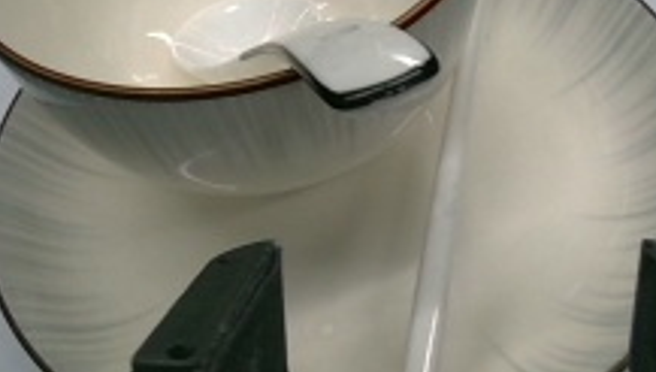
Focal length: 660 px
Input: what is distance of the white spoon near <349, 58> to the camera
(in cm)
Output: Approximately 9.7 centimeters
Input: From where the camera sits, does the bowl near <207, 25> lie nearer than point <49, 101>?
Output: Nope
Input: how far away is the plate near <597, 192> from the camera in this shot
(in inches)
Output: Approximately 6.6 inches
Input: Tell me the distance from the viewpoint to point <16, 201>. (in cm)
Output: Approximately 17.2 centimeters
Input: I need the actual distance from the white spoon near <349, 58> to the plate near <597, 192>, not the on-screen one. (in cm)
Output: Approximately 10.0 centimeters
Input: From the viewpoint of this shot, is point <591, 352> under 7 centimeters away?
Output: Nope
